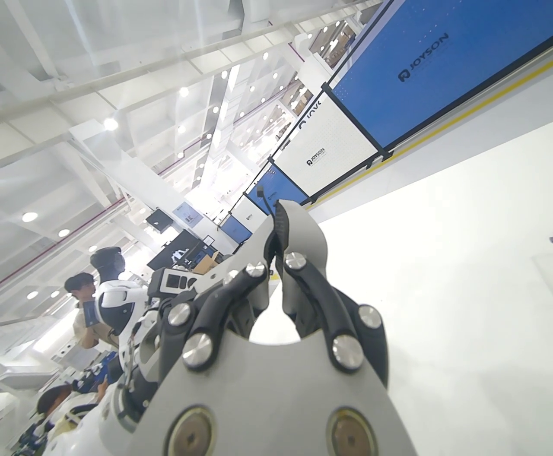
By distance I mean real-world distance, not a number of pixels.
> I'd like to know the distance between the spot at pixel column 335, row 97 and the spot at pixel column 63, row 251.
8.69m
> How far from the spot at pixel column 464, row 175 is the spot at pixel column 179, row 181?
8.24m
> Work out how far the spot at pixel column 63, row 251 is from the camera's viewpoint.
5.98m
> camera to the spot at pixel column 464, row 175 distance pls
0.36m
